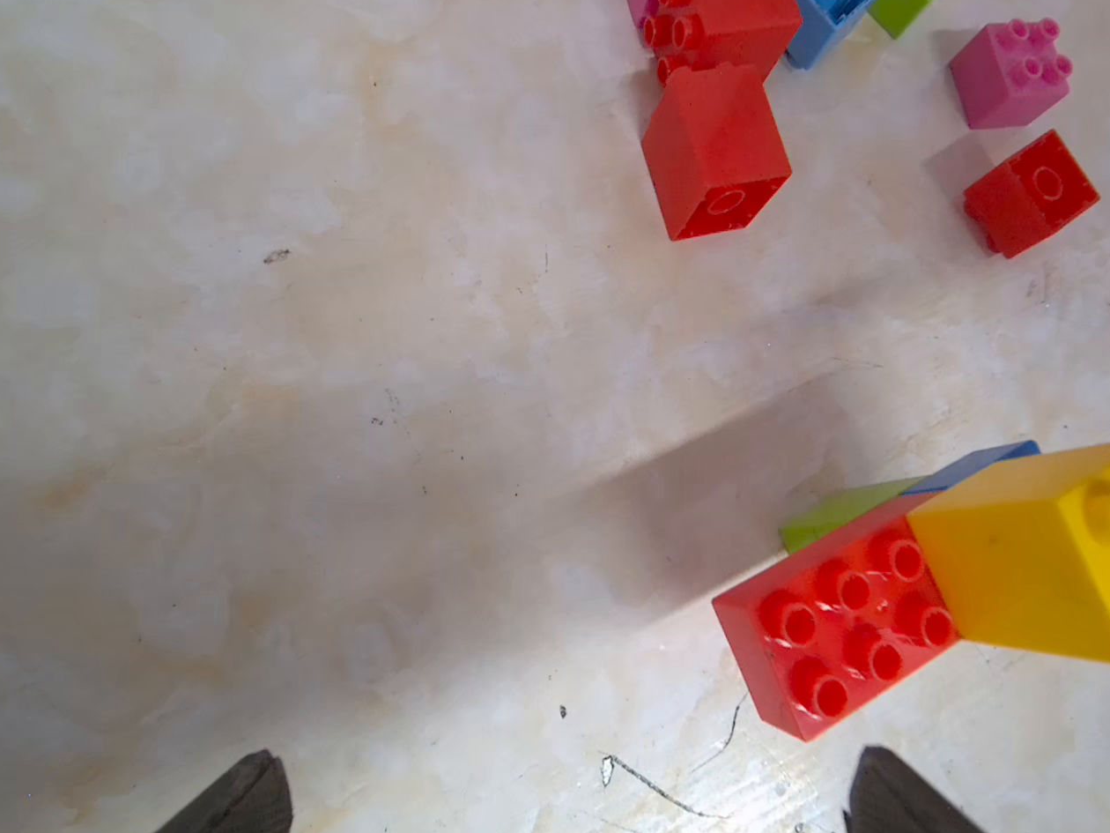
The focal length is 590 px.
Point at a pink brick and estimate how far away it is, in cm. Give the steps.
Location: (1013, 70)
Endpoints: (996, 23), (1030, 122)
Size in the image = sqrt((1030 - 996)^2 + (122 - 23)^2) = 105 px
Real size: about 4.1 cm
Depth = focal length * real size / size in the image = 590 * 4.1 / 105 = 23.0 cm
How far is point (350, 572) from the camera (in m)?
0.17
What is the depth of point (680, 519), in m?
0.20
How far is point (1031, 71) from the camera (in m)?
0.24
